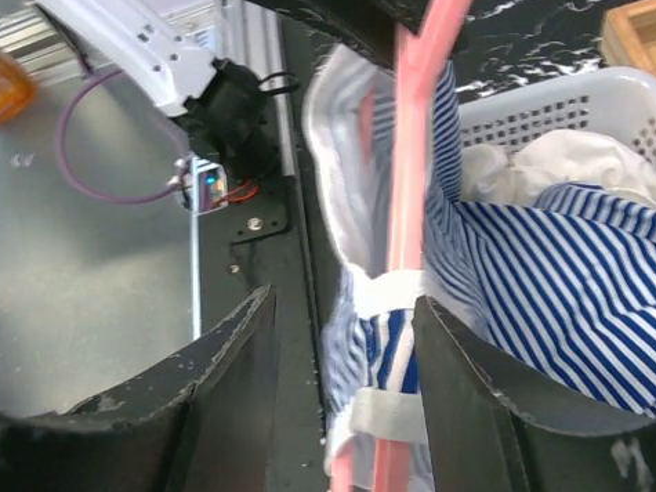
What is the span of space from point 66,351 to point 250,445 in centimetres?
57.7

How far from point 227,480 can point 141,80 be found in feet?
1.489

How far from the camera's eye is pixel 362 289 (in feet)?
0.564

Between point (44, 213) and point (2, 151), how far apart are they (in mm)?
159

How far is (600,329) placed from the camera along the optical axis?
0.343 m

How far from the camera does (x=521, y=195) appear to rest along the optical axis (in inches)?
17.53

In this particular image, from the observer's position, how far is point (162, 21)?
47.4cm

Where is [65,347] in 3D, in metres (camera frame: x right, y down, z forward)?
(-0.296, 0.114, 0.620)

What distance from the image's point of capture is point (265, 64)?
0.703 metres

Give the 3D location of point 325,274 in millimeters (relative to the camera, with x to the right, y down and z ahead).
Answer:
(-2, 29, 564)

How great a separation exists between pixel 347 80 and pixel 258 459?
191 mm

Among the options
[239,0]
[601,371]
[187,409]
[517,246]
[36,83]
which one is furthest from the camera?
[36,83]

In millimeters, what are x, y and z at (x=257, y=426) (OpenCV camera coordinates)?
(-16, 41, 124)

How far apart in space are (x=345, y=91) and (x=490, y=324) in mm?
198

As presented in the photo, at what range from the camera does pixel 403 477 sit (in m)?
0.159

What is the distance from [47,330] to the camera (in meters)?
0.637

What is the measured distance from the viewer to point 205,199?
2.116 feet

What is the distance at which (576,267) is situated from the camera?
1.195ft

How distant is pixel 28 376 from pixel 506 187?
0.552 m

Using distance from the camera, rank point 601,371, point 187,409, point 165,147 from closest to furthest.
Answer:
point 187,409 → point 601,371 → point 165,147

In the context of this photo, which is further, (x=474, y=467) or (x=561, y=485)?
(x=474, y=467)

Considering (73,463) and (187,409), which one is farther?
(187,409)
